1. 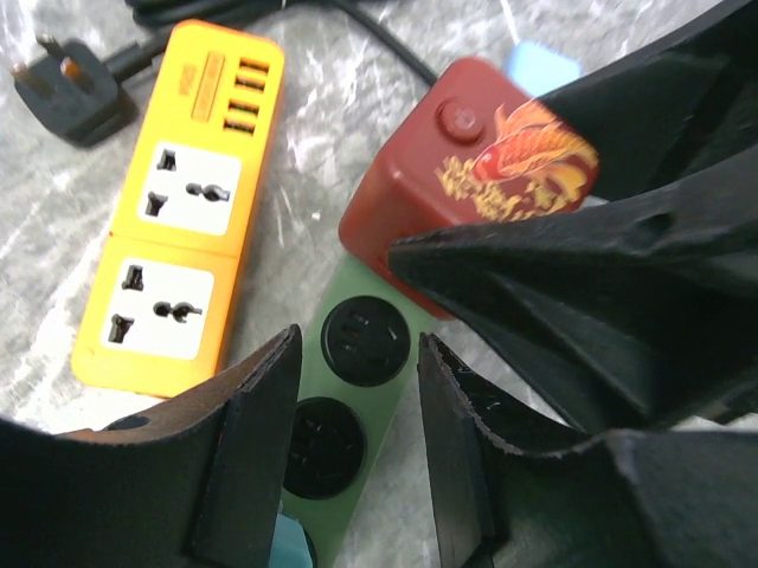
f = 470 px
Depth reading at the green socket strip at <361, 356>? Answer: 7.4 inches
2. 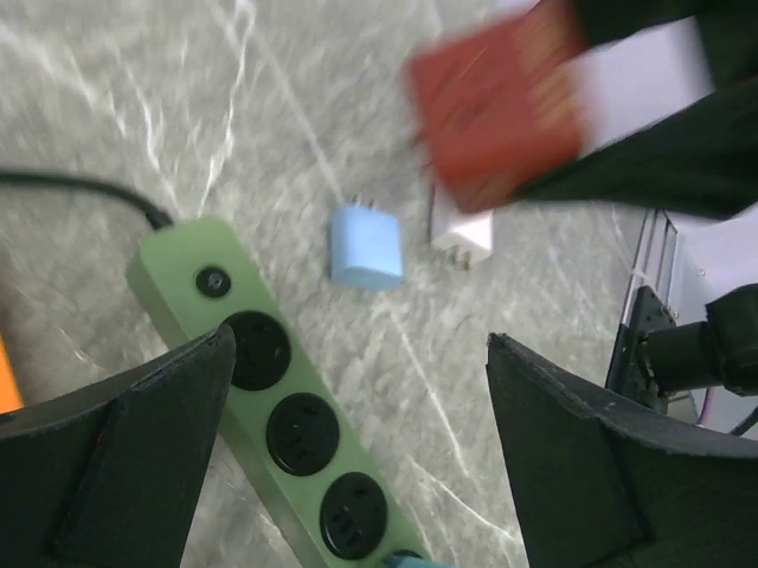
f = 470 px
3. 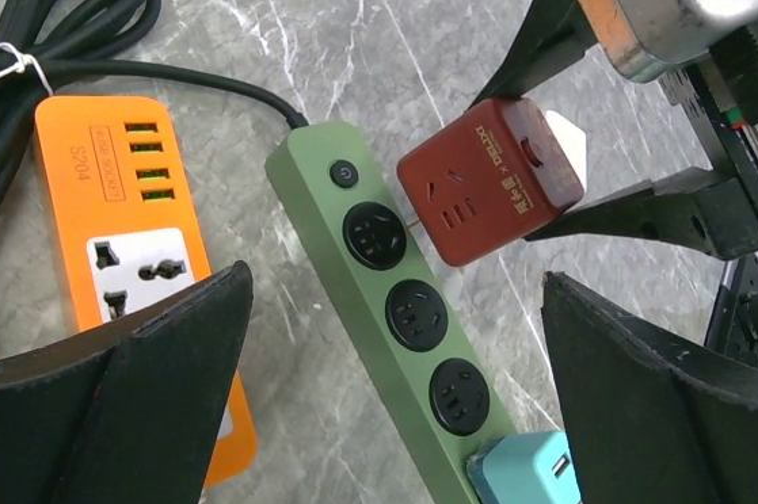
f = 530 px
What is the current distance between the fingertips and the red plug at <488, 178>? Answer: 3.3 inches
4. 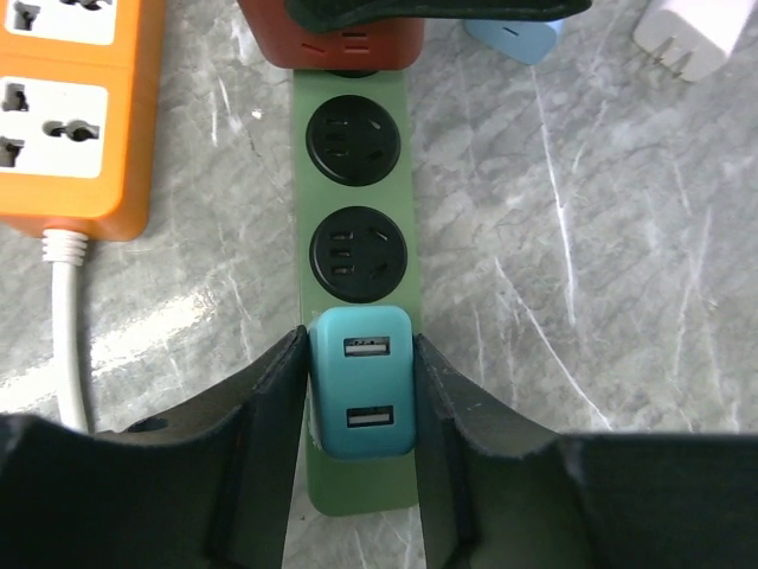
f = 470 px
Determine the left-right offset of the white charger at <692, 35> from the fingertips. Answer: 6.5 inches to the right
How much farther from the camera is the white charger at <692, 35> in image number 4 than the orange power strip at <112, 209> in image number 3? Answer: 1.3 inches
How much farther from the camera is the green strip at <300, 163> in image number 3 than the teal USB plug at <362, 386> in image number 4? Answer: 5.1 inches
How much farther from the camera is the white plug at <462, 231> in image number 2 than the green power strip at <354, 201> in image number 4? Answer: 6.3 inches
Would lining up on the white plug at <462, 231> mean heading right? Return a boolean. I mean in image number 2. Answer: True
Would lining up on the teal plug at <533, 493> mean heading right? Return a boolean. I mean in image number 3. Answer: True
